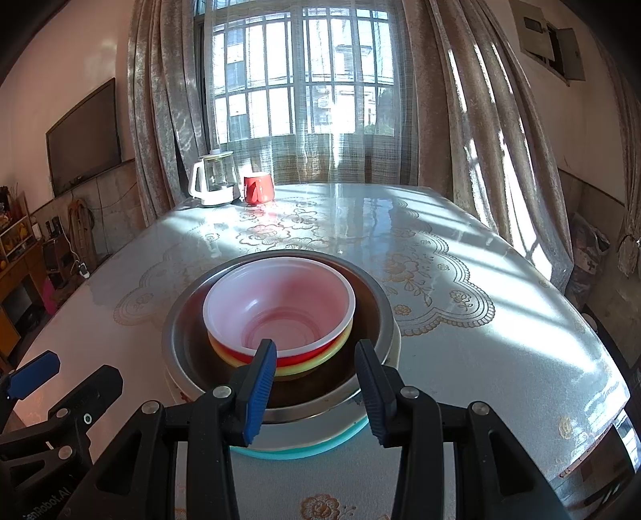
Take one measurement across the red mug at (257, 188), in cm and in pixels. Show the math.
Real span: about 8.9 cm
Opposite edges: (243, 190), (274, 187)
Span in pixels = sqrt((274 - 243)^2 + (190 - 187)^2) = 31 px
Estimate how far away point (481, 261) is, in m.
0.377
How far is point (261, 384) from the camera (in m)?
0.085
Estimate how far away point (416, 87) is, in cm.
74.1
